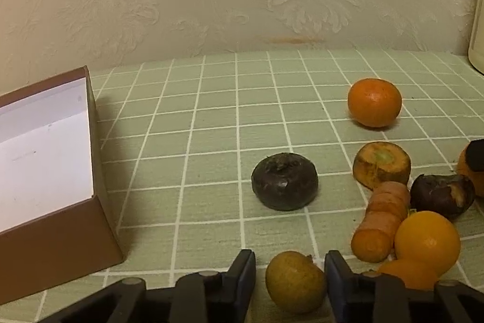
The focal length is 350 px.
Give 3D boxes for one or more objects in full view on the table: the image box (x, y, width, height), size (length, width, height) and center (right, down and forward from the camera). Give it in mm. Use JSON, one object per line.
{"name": "dark purple round vegetable", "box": [251, 153, 67, 58], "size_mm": [36, 24, 22], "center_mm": [25, 15, 203]}

